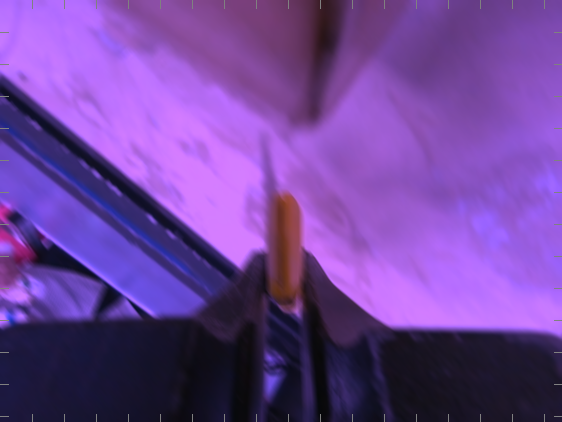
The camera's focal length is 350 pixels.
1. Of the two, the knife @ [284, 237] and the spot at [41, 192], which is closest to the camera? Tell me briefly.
Looks like the knife @ [284, 237].
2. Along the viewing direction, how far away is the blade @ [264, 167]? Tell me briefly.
194 mm from the camera.
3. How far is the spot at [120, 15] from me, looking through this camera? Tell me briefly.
I'd estimate 163 mm.
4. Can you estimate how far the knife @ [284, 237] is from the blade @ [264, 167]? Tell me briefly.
Somewhere around 90 mm.
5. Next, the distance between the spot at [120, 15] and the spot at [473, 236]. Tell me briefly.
That's roughly 193 mm.
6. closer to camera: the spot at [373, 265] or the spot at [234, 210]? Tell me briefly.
The spot at [373, 265] is in front.
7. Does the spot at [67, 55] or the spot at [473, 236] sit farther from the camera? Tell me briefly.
My answer is the spot at [67, 55].
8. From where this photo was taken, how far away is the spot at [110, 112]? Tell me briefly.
Approximately 236 mm.
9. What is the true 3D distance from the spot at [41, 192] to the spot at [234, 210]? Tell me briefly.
Somewhere around 393 mm.
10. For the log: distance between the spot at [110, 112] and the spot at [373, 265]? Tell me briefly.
204 mm
